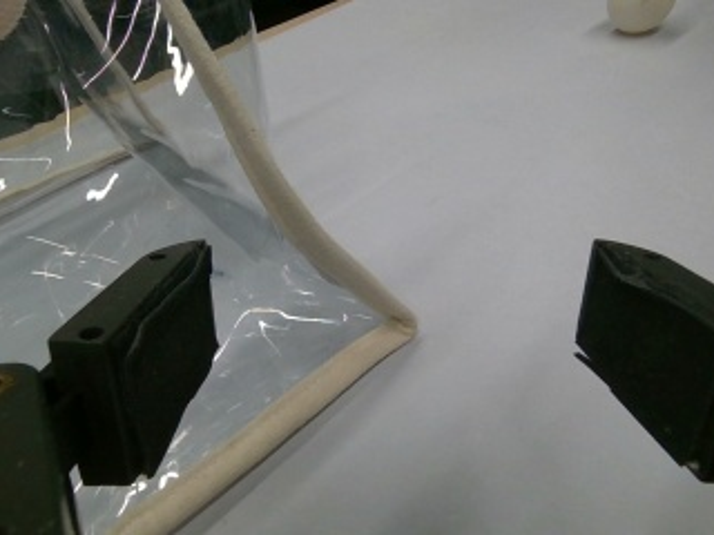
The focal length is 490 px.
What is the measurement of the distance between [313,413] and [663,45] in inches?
12.95

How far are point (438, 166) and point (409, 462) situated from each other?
0.16 m

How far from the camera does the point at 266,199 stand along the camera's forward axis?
0.14 m

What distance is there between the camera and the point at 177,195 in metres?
0.28

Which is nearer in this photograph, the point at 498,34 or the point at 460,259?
the point at 460,259

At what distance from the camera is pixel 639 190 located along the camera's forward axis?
213 mm

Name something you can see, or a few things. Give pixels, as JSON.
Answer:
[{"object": "ball", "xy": [639, 12]}]

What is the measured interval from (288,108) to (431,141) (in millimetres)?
116

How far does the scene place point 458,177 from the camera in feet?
0.80

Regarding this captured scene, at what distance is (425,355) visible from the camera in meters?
0.17

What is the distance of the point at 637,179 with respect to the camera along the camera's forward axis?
219mm

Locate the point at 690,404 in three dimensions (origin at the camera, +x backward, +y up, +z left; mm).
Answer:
(-73, -21, -51)

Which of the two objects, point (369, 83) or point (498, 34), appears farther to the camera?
point (498, 34)

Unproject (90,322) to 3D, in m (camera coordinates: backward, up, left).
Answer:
(-0.071, -0.008, 0.039)

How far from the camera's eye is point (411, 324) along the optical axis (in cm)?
17.6

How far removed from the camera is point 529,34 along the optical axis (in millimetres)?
361

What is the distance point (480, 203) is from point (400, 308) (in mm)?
80
